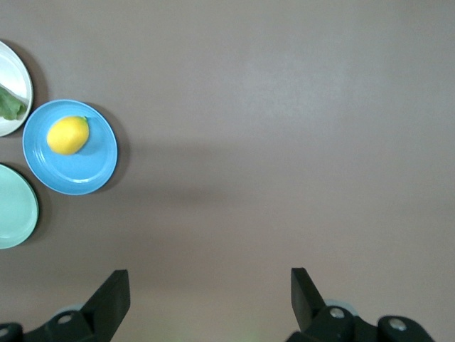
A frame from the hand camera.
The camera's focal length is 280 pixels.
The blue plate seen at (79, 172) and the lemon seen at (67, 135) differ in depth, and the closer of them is the lemon.
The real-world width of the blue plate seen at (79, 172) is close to 198 mm.
